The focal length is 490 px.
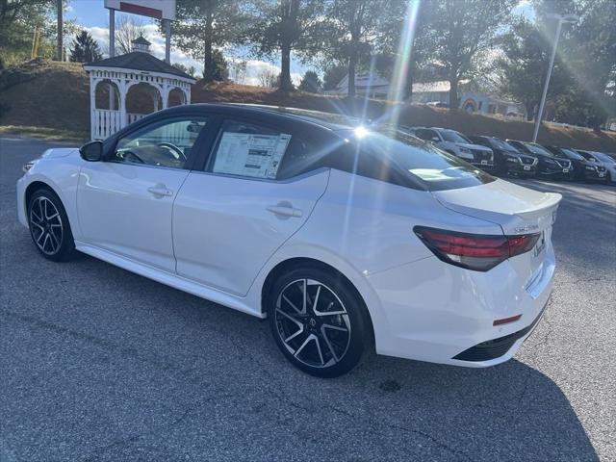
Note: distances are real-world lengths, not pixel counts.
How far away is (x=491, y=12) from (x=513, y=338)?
32753mm

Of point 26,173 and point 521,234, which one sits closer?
point 521,234

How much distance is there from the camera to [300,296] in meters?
3.03

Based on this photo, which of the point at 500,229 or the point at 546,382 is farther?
the point at 546,382

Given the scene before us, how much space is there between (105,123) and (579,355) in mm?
16282

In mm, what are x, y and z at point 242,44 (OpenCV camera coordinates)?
(-3529, -9968, 26484)

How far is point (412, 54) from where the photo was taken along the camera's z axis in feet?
95.3

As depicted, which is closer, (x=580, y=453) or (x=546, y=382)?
(x=580, y=453)

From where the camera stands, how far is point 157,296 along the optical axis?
4074 millimetres

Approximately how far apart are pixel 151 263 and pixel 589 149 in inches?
1628

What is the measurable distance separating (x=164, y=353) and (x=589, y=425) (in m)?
2.59

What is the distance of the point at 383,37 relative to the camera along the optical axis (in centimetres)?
2712

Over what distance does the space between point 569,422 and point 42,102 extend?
24.1m

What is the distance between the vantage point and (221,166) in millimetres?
3426

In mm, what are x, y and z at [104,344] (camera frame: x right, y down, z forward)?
(-1344, 747, 3268)

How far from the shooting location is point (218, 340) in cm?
347

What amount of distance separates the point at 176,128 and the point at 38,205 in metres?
1.79

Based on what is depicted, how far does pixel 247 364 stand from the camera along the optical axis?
10.4ft

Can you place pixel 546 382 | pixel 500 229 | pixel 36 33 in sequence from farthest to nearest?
1. pixel 36 33
2. pixel 546 382
3. pixel 500 229

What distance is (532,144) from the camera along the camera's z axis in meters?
21.7

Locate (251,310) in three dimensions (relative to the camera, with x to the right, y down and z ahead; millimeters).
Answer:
(-374, 527, 3285)

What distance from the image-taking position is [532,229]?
271 cm

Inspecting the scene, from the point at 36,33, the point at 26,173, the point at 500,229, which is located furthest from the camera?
the point at 36,33
